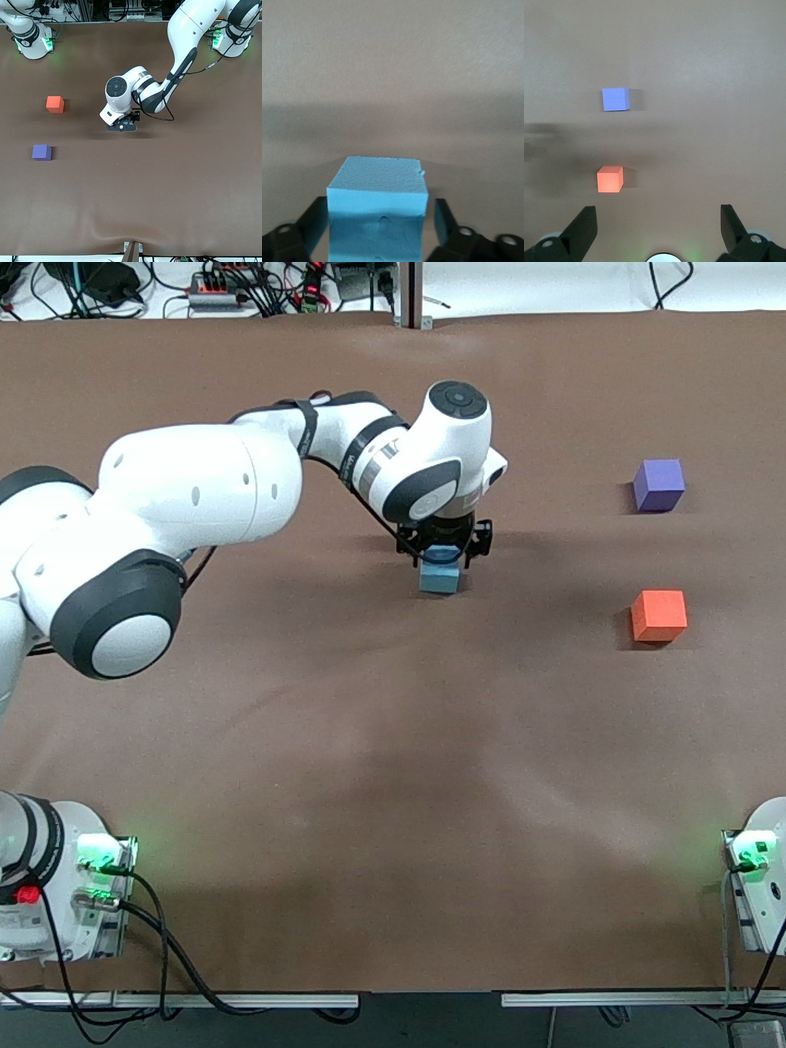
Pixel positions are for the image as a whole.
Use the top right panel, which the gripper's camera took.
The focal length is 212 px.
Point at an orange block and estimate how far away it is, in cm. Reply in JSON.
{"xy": [610, 179], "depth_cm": 61.3}
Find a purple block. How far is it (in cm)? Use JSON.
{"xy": [615, 98], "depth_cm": 56.9}
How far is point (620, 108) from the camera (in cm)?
57.4
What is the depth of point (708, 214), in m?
0.698
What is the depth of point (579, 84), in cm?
62.1
